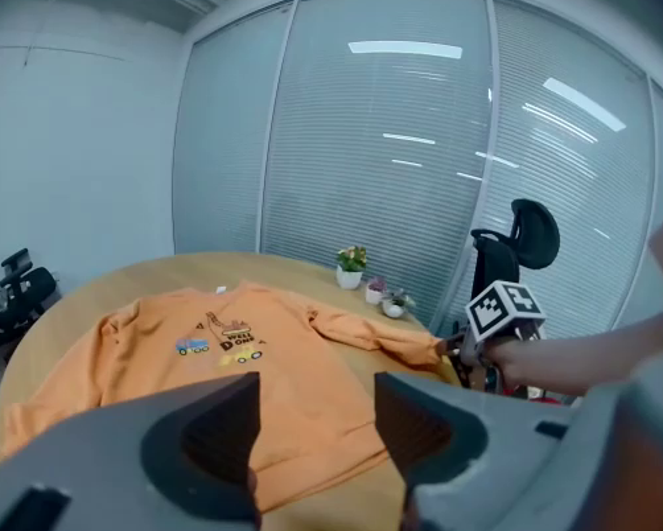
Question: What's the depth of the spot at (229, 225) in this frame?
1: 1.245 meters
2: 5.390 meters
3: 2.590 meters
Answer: 1

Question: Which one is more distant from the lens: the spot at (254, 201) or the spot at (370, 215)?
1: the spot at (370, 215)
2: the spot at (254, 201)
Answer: 2

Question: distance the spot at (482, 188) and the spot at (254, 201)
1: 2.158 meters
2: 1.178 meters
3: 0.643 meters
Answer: 2

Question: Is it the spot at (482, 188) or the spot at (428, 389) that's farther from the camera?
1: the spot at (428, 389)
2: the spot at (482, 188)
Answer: 2

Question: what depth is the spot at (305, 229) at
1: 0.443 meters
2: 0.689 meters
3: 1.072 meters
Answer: 3

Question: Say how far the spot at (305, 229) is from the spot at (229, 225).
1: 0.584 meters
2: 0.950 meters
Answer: 1

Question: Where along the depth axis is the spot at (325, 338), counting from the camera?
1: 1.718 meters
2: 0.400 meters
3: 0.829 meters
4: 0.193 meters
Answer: 2

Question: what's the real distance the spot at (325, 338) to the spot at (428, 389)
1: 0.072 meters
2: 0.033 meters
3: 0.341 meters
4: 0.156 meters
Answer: 3

